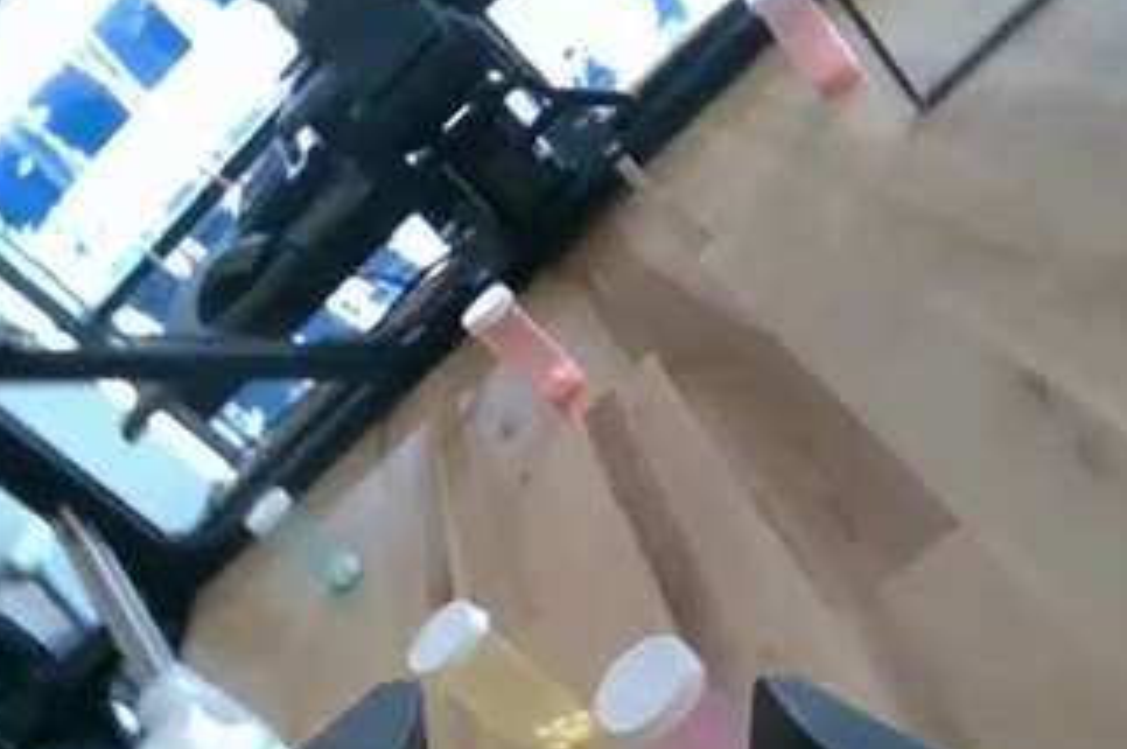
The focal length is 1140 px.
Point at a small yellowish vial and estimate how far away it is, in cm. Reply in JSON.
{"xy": [463, 656], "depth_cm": 33.8}
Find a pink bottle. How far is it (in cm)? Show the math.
Position in the image: (495, 320)
Edges: (477, 299), (576, 398)
Size in the image = √((576 - 477)² + (398 - 299)²) = 140 px
Actual size ≈ 6.7 cm
Depth = focal length × actual size / size in the image = 1140 × 6.7 / 140 = 54.6 cm
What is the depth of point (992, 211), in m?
0.396
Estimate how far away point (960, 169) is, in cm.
42.6
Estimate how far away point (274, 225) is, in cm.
109.6
